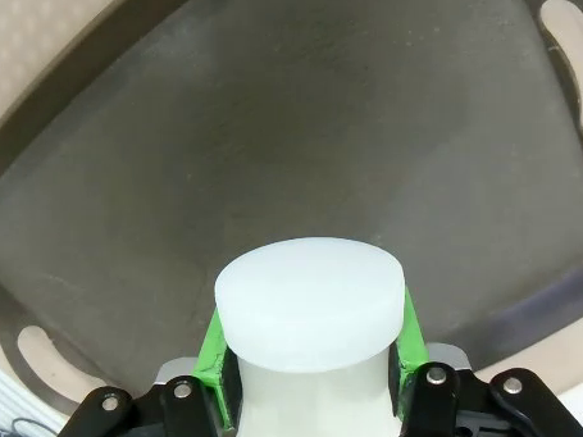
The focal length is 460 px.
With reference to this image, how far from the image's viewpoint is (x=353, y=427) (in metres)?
0.117

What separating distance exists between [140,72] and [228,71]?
4.3cm

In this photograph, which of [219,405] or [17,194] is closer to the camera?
[219,405]

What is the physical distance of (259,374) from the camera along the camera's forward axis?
11.7 centimetres

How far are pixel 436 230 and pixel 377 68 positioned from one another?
97 mm

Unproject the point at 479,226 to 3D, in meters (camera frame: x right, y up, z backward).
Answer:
(0.106, -0.004, -0.247)

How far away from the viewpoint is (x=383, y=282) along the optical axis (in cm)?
12.0

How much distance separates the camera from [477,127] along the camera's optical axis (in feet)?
0.711

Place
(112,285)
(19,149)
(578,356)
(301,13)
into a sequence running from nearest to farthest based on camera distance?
(301,13) → (19,149) → (112,285) → (578,356)

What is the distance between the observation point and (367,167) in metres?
0.230

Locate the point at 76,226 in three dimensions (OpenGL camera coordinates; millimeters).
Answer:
(-127, -5, -254)

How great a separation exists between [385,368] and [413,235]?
5.56 inches

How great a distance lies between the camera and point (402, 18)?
0.625 ft

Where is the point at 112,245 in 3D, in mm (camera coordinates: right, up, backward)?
(-106, -16, -260)

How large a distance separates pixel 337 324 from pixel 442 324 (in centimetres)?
20.4

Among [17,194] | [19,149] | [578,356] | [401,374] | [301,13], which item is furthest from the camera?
[578,356]

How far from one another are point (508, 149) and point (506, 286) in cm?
9.6

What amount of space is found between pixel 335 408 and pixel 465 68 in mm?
165

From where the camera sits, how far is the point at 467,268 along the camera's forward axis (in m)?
0.263

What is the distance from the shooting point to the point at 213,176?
0.235 metres

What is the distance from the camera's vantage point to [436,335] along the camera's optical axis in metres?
0.292

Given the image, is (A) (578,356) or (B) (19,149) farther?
(A) (578,356)

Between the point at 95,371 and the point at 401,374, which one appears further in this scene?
the point at 95,371
